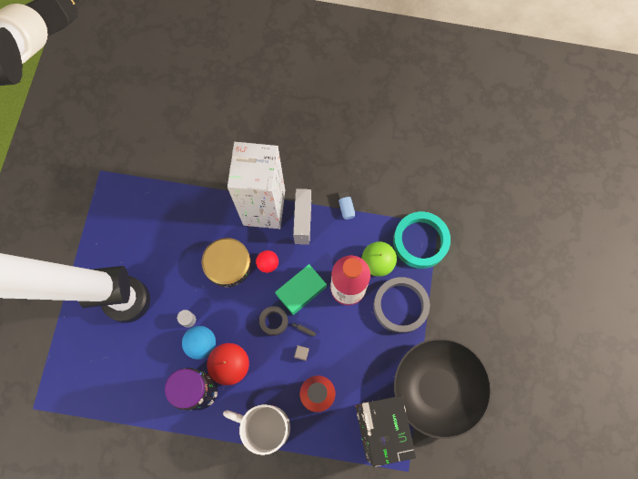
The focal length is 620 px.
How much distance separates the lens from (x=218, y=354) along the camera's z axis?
103.7cm

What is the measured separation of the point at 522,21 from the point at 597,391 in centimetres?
72.0

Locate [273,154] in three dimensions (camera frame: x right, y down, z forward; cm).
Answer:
(-7.1, -13.3, 97.6)

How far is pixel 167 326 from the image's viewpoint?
1111mm

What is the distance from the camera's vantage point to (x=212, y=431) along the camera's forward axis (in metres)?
1.063

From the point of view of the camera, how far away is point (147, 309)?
1.116m

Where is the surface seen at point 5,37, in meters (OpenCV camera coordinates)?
(-0.343, -0.220, 0.689)

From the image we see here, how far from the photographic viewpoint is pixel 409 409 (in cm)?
104.9

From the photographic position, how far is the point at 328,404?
96.7cm

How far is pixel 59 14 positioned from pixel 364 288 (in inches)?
22.97

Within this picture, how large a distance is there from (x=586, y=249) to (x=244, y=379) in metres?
0.669

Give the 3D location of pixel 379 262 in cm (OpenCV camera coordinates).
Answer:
(10.6, 4.0, 108.3)

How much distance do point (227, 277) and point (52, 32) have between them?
0.476 meters

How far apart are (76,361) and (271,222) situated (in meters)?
0.416

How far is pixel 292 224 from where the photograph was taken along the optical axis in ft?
3.809

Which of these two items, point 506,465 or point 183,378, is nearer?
point 183,378

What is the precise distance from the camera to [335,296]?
109.5 centimetres

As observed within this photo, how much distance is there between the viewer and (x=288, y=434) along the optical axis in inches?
41.49

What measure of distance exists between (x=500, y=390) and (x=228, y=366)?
0.470 meters

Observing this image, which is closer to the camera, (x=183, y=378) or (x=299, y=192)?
(x=183, y=378)
